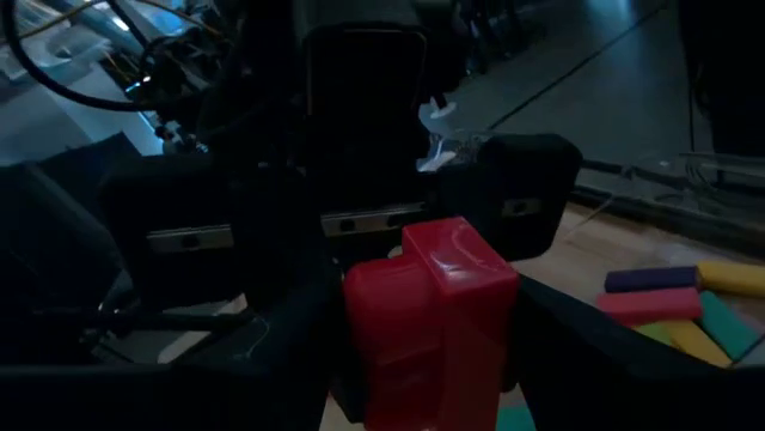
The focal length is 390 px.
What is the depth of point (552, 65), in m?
3.600
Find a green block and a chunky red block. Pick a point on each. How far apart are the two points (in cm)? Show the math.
Green block: at (723, 325), depth ≈ 30.1 cm
Chunky red block: at (428, 297), depth ≈ 9.0 cm
Difference across the image ≈ 26.3 cm
Depth difference = 30.1 - 9.0 = 21.1 cm
Distance = sqrt(difference across the image^2 + depth difference^2) = sqrt(26.3^2 + 21.1^2) = 33.7 cm
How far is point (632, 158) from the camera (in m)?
2.002
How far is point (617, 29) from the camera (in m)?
3.533
